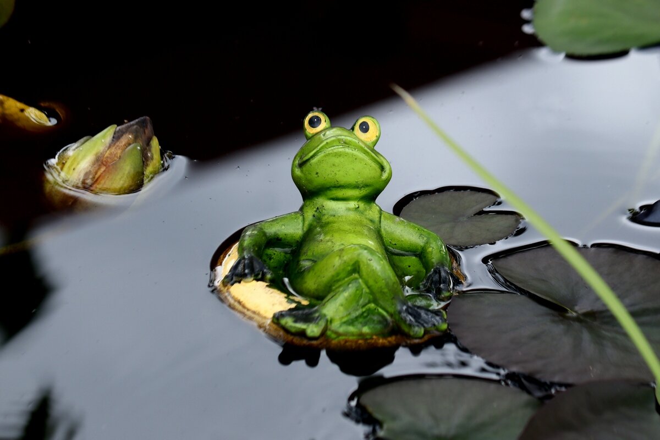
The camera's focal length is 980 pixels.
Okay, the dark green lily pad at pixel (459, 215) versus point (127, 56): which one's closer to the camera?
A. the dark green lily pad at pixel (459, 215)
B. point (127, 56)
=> A. the dark green lily pad at pixel (459, 215)
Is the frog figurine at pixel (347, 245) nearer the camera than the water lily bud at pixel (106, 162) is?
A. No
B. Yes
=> B. Yes
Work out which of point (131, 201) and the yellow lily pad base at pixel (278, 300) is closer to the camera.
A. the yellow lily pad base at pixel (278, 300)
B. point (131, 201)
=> A. the yellow lily pad base at pixel (278, 300)
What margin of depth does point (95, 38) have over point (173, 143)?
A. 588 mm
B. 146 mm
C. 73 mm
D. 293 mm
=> B. 146 mm
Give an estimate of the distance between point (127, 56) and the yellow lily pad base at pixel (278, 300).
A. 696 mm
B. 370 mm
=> B. 370 mm
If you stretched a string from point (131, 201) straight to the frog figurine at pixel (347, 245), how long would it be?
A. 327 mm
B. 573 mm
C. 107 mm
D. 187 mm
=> D. 187 mm
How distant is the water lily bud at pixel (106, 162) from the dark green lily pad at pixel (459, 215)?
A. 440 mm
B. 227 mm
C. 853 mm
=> B. 227 mm
